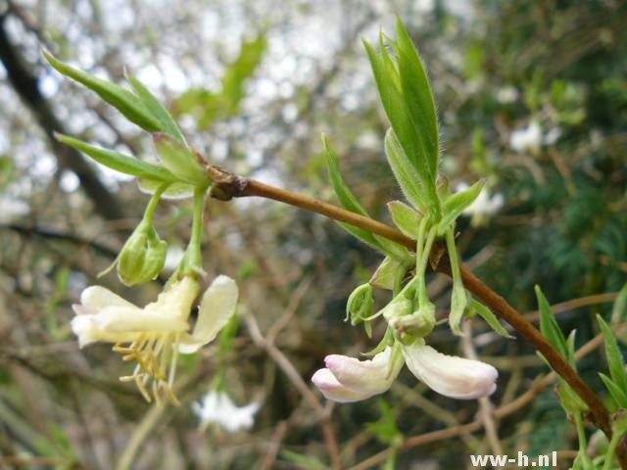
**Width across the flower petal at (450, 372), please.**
4 millimetres

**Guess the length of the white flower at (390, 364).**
20 millimetres

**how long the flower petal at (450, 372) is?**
10 millimetres

